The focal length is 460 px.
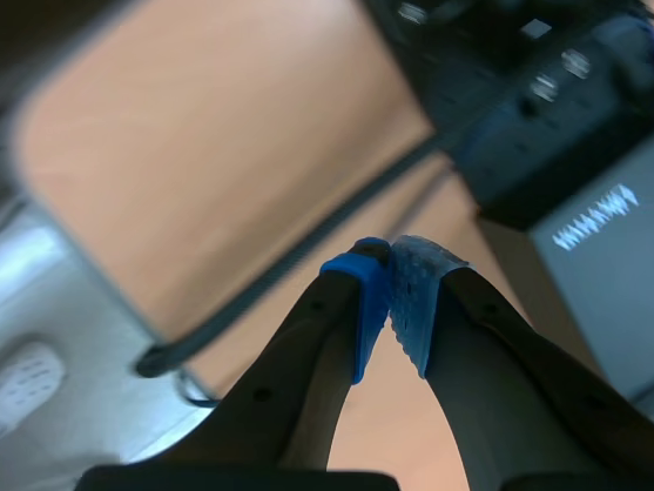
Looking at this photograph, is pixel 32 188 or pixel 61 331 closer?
pixel 32 188

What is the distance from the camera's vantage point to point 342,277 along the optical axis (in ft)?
0.343

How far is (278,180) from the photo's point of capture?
1.028 ft

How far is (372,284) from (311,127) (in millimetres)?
219

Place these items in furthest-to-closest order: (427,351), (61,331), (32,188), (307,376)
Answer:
(61,331) > (32,188) > (427,351) > (307,376)

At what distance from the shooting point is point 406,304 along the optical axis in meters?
0.119

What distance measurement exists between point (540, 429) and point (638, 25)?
37.9 centimetres

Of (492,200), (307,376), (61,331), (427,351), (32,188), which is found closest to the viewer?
(307,376)

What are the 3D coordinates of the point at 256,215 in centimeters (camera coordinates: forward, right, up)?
(31.5, -4.7, 2.0)

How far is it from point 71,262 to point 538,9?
3.180ft

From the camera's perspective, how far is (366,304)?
10.8cm

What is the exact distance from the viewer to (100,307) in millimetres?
1000

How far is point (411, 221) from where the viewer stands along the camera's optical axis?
0.337 metres

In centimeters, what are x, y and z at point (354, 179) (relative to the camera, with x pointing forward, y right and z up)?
(32.3, 1.9, 4.6)

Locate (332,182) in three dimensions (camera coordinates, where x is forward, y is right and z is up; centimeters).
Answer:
(32.1, 0.4, 4.4)

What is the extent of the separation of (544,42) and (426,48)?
8.5cm

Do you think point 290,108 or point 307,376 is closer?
point 307,376

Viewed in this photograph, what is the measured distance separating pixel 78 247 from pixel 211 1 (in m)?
0.175

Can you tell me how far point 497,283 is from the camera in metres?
0.360

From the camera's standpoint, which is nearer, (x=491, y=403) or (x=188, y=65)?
(x=491, y=403)

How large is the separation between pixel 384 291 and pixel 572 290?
0.215 m

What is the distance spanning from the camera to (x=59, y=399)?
101.9cm

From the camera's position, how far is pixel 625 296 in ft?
0.963
